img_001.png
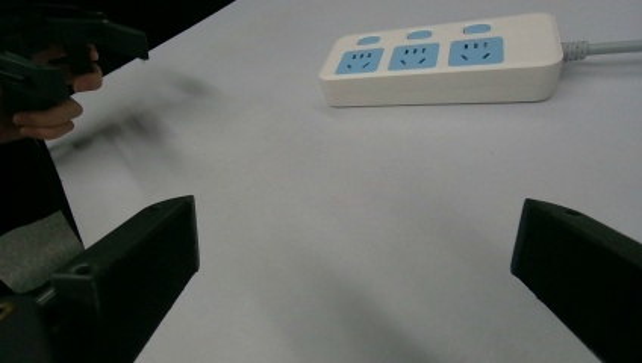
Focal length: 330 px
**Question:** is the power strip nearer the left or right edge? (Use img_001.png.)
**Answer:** right

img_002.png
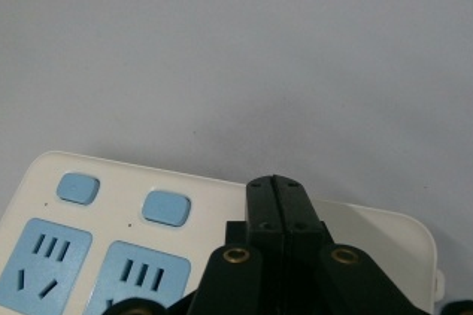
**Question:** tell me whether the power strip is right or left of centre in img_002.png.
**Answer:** left

